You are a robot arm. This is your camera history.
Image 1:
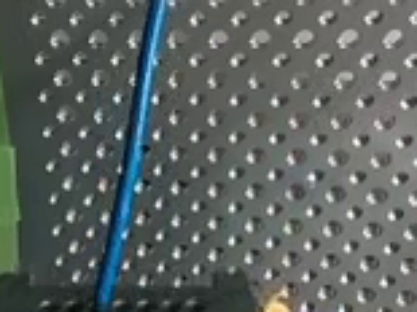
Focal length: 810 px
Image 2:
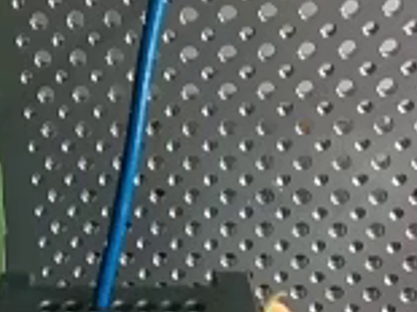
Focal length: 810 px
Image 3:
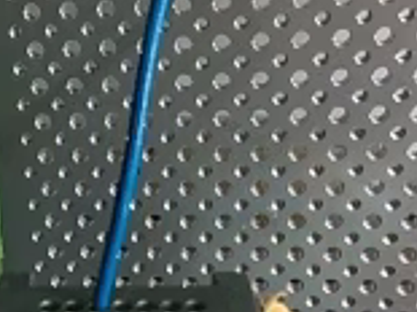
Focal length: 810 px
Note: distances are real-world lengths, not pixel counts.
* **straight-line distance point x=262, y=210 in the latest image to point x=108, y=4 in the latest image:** 5.5 in
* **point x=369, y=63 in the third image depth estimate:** 17.0 in
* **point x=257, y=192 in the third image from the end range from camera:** 17.2 in
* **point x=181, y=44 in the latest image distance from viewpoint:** 17.1 in
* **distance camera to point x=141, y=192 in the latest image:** 18.0 in
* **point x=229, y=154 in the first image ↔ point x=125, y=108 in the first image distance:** 2.3 in
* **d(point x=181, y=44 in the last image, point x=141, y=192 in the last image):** 3.4 in
